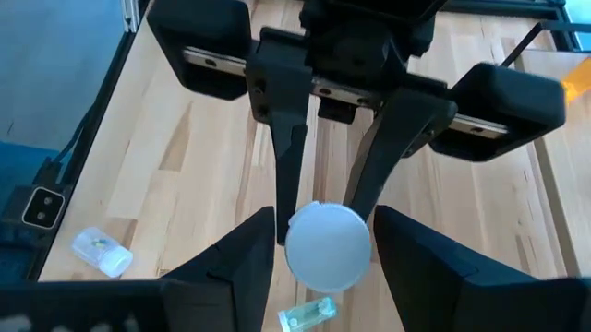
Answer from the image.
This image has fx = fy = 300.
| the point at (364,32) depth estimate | 5 inches |
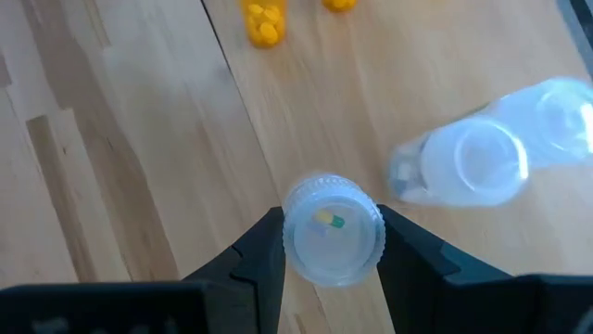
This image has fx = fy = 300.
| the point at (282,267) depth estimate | 4 inches |
